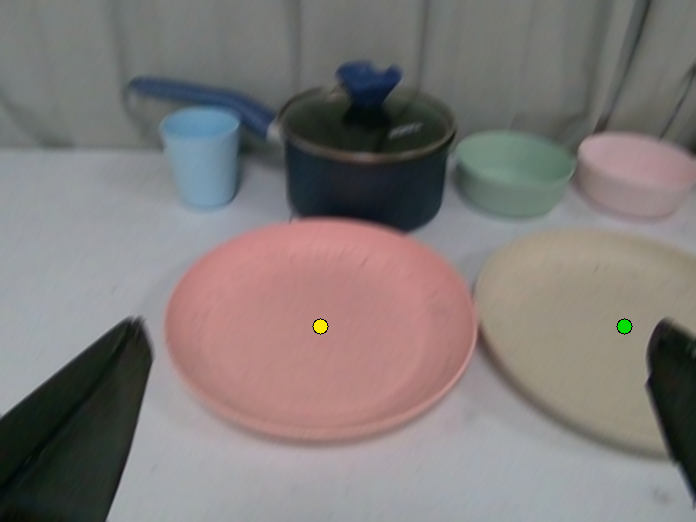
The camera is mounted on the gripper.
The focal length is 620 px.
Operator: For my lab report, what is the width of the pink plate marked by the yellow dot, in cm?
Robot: 21.8
